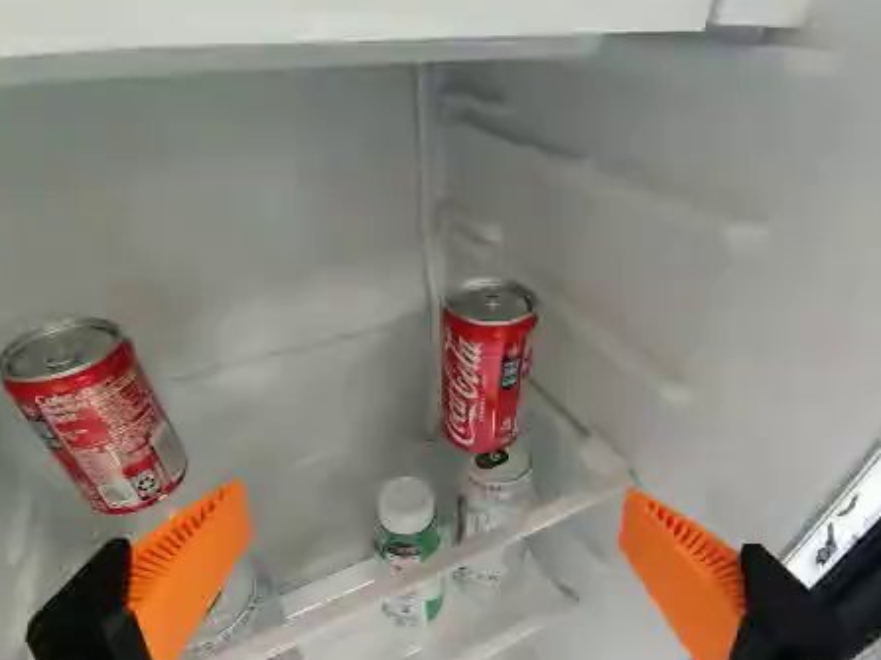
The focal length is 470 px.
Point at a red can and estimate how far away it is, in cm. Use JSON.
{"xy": [73, 375], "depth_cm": 22.1}
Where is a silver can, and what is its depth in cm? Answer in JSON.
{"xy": [497, 487], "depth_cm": 32.5}
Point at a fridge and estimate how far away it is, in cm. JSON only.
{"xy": [744, 129], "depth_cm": 18.6}
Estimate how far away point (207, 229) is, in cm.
35.5
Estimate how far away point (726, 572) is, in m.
0.133
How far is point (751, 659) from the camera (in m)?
0.111
